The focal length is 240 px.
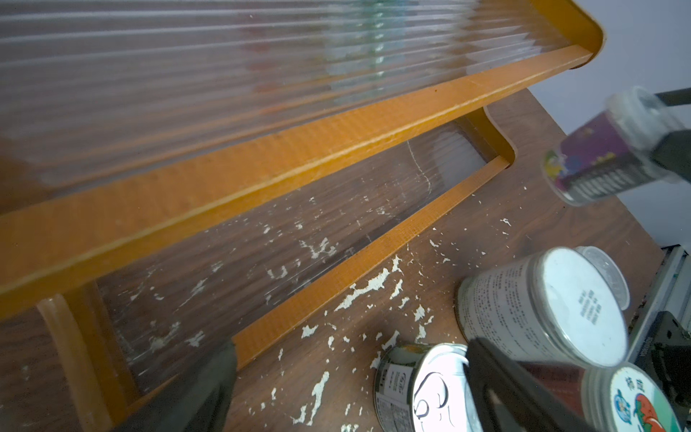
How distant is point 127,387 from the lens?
0.151 metres

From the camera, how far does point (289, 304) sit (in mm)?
191

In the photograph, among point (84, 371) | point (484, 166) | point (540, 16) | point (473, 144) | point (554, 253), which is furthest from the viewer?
point (473, 144)

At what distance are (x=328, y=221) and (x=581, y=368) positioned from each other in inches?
9.62

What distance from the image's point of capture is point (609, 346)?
17.8 cm

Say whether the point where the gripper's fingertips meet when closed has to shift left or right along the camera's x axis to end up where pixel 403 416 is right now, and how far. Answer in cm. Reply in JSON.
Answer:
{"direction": "right", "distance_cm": 3.7}

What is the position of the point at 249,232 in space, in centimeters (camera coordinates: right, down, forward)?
(-9.1, 1.7, 22.3)

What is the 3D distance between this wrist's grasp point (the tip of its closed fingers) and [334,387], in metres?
0.132

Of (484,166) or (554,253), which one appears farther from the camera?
(484,166)

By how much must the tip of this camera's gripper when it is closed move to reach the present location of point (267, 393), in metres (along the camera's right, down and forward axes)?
(-0.061, 0.076, 0.087)

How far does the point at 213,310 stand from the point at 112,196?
15.6 cm

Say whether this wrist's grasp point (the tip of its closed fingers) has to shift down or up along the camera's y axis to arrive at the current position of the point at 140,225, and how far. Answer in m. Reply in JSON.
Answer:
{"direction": "up", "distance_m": 0.047}

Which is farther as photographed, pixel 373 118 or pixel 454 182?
pixel 454 182

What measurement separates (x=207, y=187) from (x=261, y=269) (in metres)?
0.157

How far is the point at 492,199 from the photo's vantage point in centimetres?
35.4

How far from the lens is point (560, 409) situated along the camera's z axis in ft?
0.200

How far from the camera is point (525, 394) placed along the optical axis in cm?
6.5

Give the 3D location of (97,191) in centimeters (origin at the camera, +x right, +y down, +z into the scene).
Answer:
(-6.3, -0.5, 6.1)

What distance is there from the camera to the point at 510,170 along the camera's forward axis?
1.307ft

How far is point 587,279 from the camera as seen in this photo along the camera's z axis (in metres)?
0.200

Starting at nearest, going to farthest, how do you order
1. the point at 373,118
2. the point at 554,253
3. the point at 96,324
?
1. the point at 373,118
2. the point at 96,324
3. the point at 554,253

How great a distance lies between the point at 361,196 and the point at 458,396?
187 mm

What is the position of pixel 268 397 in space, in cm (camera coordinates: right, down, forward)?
(-6.0, 12.9, 18.1)

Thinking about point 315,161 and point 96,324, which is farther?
point 96,324

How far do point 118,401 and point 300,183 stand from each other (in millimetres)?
166

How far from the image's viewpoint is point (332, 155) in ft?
0.291

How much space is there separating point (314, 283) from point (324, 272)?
0.025m
